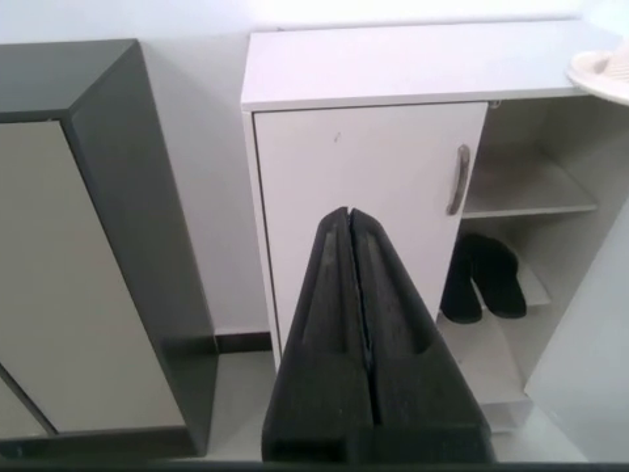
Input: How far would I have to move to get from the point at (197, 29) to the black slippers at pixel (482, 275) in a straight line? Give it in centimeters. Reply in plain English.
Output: The distance of the point at (197, 29) from the black slippers at pixel (482, 275) is about 61.2 cm.
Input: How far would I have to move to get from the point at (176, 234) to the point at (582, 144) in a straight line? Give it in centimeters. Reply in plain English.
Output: The distance of the point at (176, 234) from the point at (582, 144) is about 67.1 cm.
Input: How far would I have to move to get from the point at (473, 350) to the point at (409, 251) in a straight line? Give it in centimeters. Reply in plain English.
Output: The distance of the point at (473, 350) from the point at (409, 251) is about 45.4 cm.
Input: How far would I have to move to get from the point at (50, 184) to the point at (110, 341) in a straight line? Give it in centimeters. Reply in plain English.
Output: The distance of the point at (50, 184) from the point at (110, 341) is about 26.6 cm.
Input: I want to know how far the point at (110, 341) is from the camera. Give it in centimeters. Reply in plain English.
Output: The camera sees the point at (110, 341) at a depth of 61.6 cm.
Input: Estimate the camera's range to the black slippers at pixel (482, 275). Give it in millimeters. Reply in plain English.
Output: Along the camera's viewing axis, the black slippers at pixel (482, 275) is 754 mm out.
